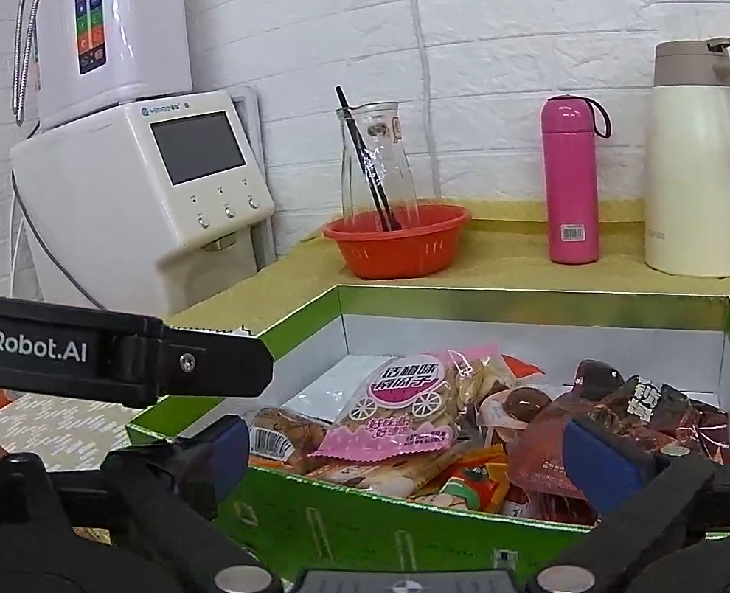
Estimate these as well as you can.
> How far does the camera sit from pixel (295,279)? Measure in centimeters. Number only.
70.2
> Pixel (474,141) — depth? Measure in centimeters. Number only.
71.4
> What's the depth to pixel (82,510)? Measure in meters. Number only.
0.074
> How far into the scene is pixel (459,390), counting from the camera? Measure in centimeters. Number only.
28.4
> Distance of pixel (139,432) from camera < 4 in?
no
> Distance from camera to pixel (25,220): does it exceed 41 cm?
yes
